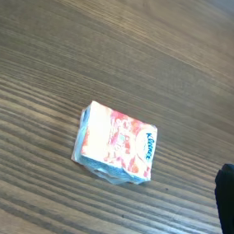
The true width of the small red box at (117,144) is 7.4cm.
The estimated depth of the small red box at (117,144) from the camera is 23.8cm.
